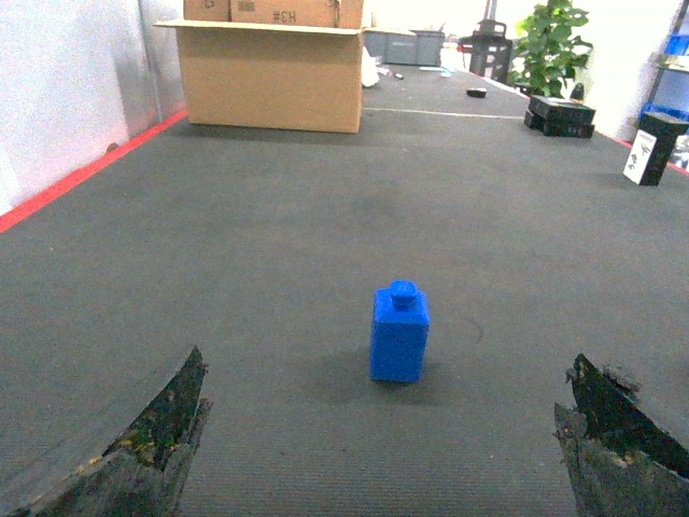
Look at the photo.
<question>How far does the camera sit from the surface at (177, 474), in mm? Answer in JSON.</question>
<answer>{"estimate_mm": 83}</answer>
<question>What is the distance between the camera and the surface at (25, 236), in mm? Answer in JSON.</question>
<answer>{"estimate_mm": 602}</answer>
<question>Tell me: the surface at (547, 395) or the surface at (118, 494), which is nearer the camera? Answer in JSON.</question>
<answer>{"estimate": "surface at (118, 494)"}</answer>
<question>Quick one: the surface at (388, 381) or the surface at (197, 107), which is farther out from the camera? Answer in JSON.</question>
<answer>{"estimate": "surface at (197, 107)"}</answer>
<question>What is the depth value of the surface at (261, 366), in mm? Answer in JSON.</question>
<answer>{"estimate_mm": 404}</answer>
